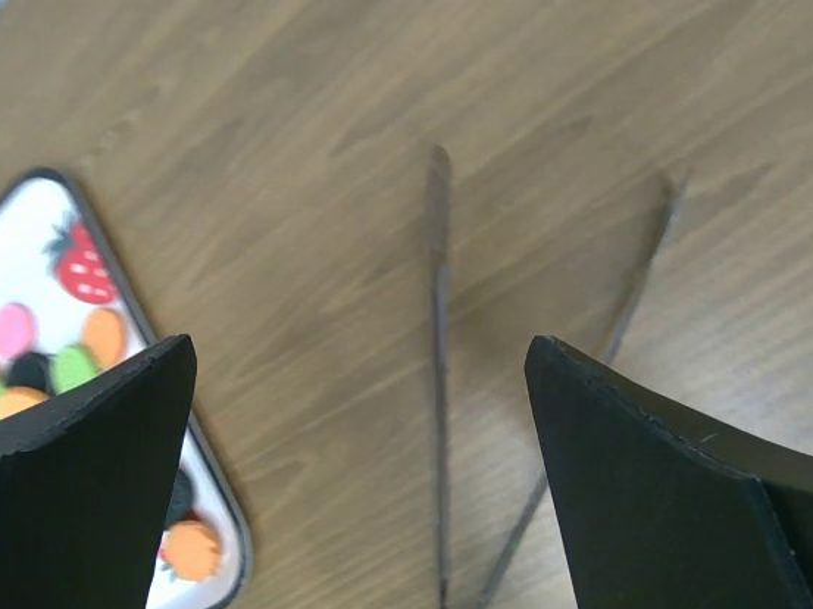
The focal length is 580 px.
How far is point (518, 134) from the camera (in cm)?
32.3
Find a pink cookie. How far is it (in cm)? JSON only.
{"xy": [18, 324], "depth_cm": 43.3}
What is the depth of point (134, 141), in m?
0.412
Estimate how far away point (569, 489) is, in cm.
12.1
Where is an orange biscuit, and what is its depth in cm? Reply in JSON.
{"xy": [191, 545], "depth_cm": 35.0}
